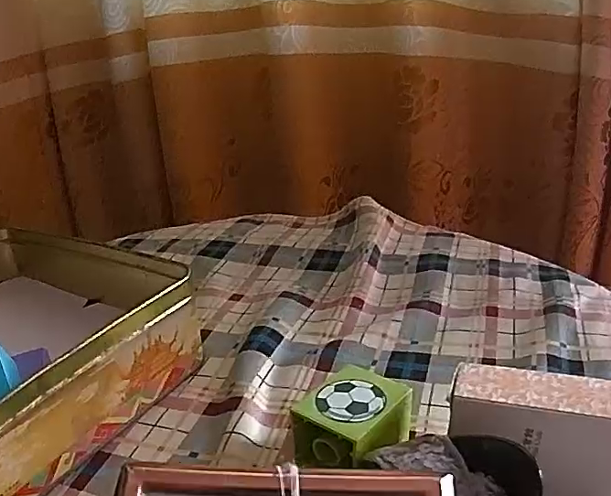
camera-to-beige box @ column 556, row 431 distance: 176 mm
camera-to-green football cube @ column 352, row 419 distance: 193 mm
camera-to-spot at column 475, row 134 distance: 641 mm
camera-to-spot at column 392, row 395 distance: 205 mm
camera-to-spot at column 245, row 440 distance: 226 mm
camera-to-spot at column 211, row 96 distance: 684 mm
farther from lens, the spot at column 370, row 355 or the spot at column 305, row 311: the spot at column 305, row 311
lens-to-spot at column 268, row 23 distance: 616 mm
